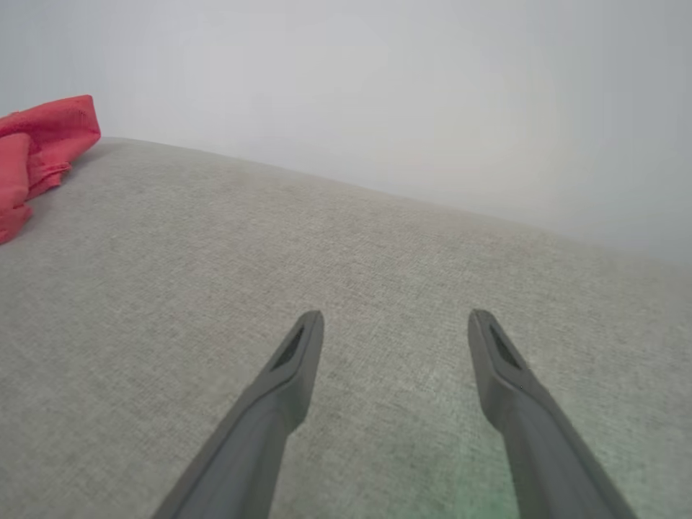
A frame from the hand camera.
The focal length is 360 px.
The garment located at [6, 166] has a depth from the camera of 0.281 m.
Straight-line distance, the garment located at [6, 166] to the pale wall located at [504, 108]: 0.437 m.
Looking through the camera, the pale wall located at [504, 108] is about 0.359 m away.
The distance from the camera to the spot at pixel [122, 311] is 0.191 m.
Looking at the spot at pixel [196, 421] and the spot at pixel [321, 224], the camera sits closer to the spot at pixel [196, 421].
